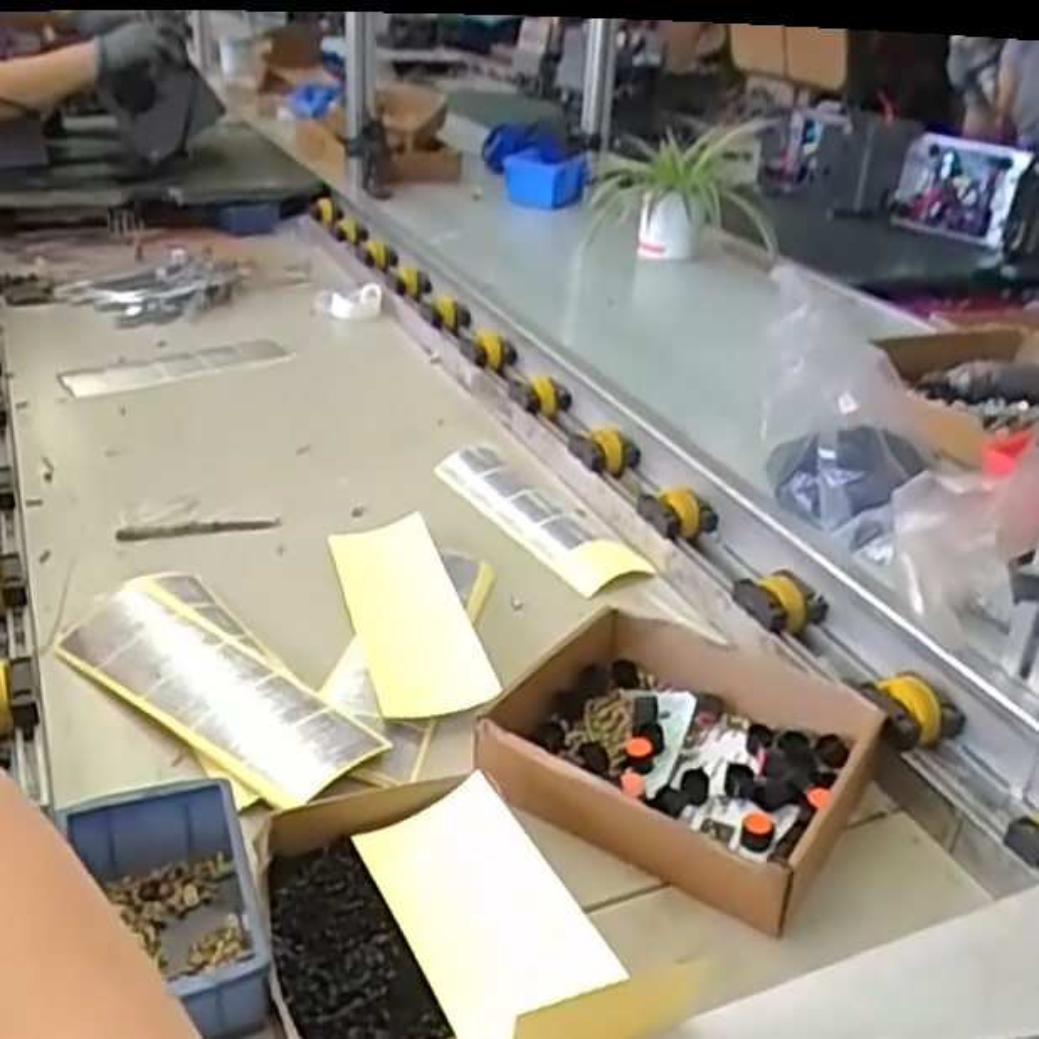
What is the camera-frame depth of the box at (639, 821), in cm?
70.4
